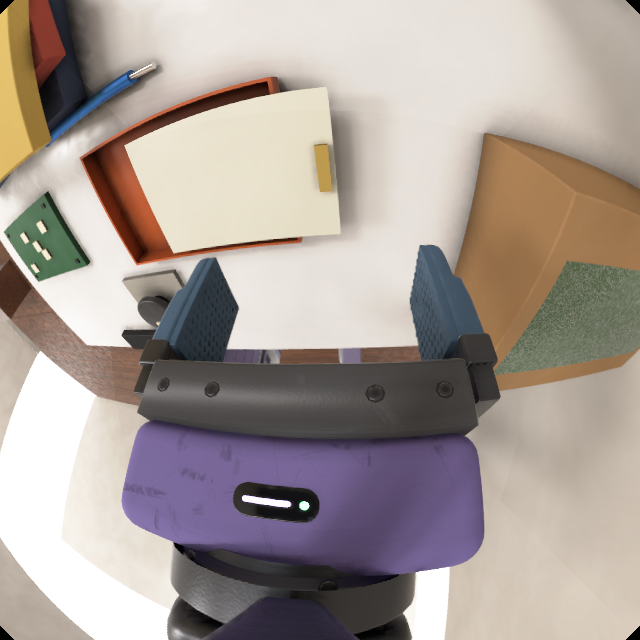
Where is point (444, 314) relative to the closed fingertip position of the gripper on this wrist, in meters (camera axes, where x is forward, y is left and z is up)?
(-0.046, -0.043, -0.019)

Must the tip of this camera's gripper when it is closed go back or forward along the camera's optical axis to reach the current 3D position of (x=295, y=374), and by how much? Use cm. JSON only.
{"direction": "back", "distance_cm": 6.2}

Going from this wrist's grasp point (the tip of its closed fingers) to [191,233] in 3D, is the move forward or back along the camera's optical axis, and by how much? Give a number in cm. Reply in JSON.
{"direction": "forward", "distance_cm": 10.7}

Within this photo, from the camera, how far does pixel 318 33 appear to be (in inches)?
4.74

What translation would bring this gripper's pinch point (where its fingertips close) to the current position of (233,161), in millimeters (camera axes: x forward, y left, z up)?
(51, 68, 107)

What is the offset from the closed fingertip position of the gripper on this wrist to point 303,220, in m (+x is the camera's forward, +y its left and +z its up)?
(0.095, 0.013, 0.068)

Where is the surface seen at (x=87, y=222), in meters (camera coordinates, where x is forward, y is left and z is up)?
(0.253, 0.322, 0.135)

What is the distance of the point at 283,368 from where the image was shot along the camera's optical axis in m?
0.069

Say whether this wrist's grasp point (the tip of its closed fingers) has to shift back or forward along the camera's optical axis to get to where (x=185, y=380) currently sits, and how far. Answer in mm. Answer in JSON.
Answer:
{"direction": "back", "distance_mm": 60}

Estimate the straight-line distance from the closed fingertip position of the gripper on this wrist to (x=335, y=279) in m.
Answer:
0.202

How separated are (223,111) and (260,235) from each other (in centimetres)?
12.0

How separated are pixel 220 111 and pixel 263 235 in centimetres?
12.1

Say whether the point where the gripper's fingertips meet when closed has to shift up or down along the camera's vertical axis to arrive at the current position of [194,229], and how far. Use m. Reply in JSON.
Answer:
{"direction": "up", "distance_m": 0.069}

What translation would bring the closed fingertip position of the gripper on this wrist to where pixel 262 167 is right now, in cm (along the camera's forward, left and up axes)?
(5.6, 4.5, 10.1)

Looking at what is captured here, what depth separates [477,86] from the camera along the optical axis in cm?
13.6

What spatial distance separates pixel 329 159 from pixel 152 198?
0.556 ft

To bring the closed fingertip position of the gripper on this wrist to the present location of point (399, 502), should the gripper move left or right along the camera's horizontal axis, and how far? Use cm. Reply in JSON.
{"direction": "right", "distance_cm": 1.8}

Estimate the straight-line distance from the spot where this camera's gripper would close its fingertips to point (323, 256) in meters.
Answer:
0.180

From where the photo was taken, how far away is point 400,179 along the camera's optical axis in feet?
0.728

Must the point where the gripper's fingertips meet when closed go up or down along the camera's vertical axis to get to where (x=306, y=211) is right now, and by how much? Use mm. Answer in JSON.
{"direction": "up", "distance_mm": 73}
